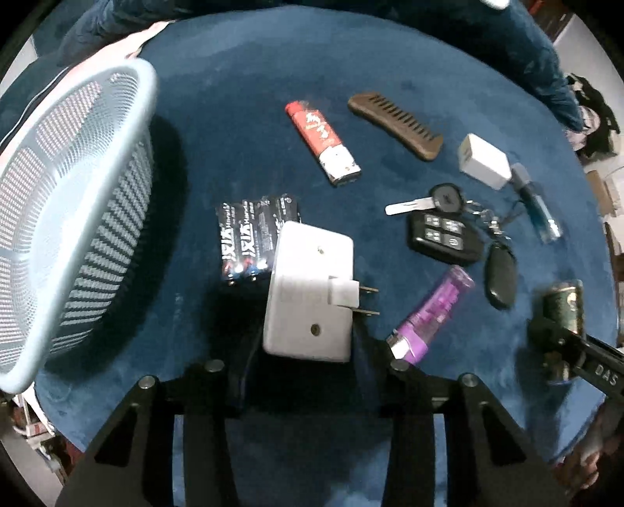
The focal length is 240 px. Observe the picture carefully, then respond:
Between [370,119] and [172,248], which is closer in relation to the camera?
[172,248]

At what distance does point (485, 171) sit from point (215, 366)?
238 mm

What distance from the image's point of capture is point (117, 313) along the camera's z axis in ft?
0.373

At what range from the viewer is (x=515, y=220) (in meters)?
0.165

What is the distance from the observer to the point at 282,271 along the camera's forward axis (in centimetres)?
10.7

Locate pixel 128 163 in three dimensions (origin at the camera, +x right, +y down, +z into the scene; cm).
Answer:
(-7.5, -4.0, 7.1)

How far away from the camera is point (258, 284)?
0.131 metres

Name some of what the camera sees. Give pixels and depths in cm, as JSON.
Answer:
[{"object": "white plug adapter", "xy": [310, 296], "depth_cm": 10.6}, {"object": "blue cloth", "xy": [242, 129], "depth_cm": 16.3}]

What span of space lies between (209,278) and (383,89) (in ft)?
0.807

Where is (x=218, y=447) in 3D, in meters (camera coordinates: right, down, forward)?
(-0.023, 0.046, 0.042)

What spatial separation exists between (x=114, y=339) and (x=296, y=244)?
0.133 m

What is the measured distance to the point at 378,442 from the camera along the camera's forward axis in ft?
0.357

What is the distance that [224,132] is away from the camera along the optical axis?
0.528 feet

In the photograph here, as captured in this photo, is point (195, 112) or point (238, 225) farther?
point (195, 112)

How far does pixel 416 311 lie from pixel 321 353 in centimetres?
6.8

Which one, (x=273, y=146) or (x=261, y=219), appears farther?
(x=273, y=146)

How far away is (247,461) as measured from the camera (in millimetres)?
99

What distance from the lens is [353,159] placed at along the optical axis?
0.153 m
